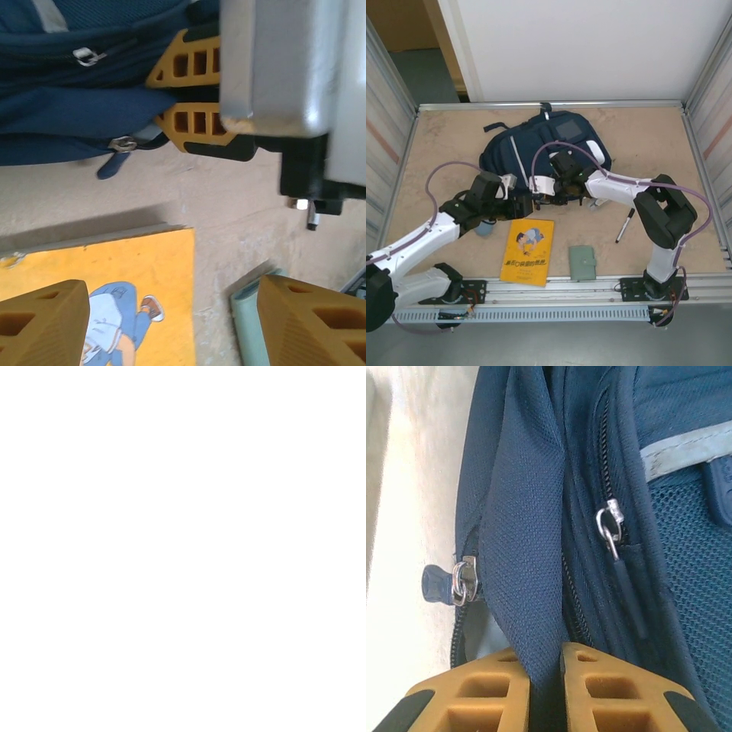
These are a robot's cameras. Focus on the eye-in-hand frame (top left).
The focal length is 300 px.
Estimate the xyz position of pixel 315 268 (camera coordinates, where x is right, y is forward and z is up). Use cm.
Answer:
(16.1, 37.0, -10.3)

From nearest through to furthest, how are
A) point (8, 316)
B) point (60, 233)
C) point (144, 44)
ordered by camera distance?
point (8, 316) < point (144, 44) < point (60, 233)

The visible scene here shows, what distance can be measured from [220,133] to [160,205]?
120mm

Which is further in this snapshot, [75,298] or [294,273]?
[294,273]

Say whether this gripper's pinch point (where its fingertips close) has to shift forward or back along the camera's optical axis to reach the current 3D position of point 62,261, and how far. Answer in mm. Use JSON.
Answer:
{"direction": "forward", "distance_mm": 69}

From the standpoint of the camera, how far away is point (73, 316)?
0.08 metres

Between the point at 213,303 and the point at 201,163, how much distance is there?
12.0 centimetres

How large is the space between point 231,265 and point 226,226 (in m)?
0.04

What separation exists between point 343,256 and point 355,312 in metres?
0.40

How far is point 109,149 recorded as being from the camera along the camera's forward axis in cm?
15.5

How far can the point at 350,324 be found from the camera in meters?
0.07

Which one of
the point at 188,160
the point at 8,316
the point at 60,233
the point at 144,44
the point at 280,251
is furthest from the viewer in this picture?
the point at 280,251

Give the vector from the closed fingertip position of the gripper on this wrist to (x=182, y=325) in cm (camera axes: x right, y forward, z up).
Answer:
(0.2, 11.9, -6.7)

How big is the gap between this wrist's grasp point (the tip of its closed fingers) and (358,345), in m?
0.05

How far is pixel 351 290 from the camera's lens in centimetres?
42.3

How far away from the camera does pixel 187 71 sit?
12.4 centimetres

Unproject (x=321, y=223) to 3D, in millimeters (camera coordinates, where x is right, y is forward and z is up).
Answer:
(175, 386, -51)

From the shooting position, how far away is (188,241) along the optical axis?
21.2 cm

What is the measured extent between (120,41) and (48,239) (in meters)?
0.12

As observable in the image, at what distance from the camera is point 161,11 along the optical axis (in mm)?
121

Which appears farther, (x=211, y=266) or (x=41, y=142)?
(x=211, y=266)

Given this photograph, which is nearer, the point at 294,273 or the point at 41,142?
the point at 41,142

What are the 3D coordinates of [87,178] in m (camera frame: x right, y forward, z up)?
(-0.063, 0.193, 0.003)

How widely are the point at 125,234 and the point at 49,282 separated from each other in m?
0.06

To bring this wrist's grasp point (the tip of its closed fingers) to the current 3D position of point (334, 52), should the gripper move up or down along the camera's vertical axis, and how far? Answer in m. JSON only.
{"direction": "up", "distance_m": 0.058}

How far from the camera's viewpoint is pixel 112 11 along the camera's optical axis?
4.32 inches

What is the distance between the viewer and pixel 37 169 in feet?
0.57
